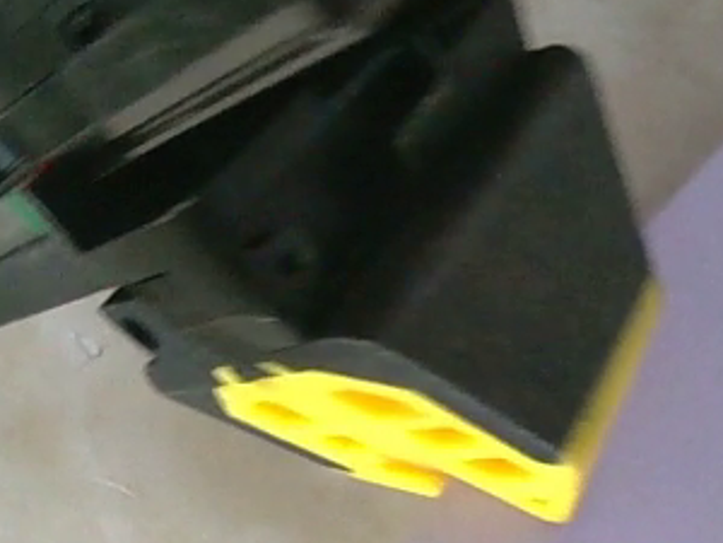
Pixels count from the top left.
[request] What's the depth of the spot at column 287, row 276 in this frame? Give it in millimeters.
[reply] The camera is 99 millimeters from the spot at column 287, row 276.
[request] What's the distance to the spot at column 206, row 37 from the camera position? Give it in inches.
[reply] Depth: 3.0 inches.
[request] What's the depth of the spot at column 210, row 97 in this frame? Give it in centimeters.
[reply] Roughly 8.9 centimeters from the viewpoint.
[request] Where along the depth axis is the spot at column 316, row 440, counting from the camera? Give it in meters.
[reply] 0.137 meters from the camera.
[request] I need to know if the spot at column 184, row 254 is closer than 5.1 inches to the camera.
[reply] yep
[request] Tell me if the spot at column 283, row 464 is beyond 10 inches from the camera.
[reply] nope
